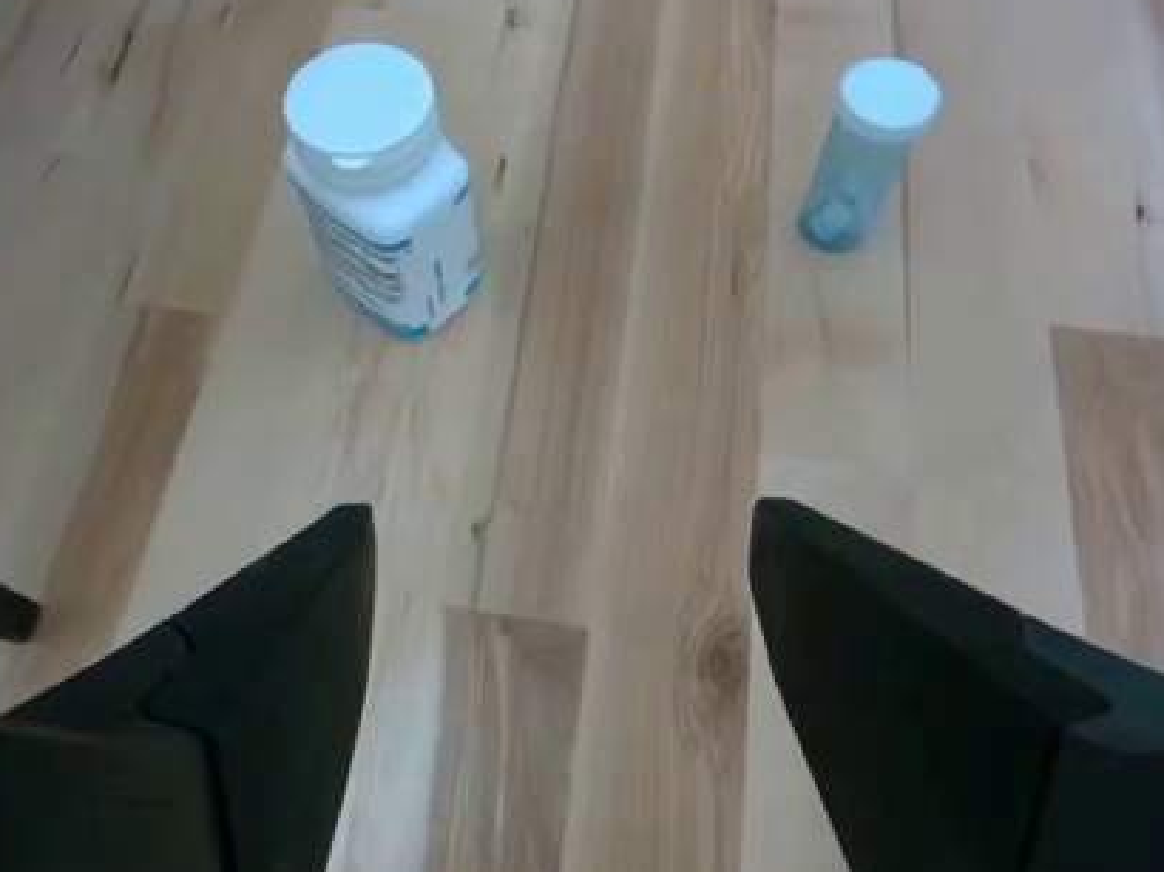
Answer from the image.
Would a hand coming straight in from the right edge of the frame pass the white bottle located at x=376, y=171's horizontal position before reaching the small bottle located at x=887, y=106's?
=> no
If you stuck a marker halfway between the small bottle located at x=887, y=106 and the white bottle located at x=376, y=171, which side of the marker would the white bottle located at x=376, y=171 be on, left or right?
=> left
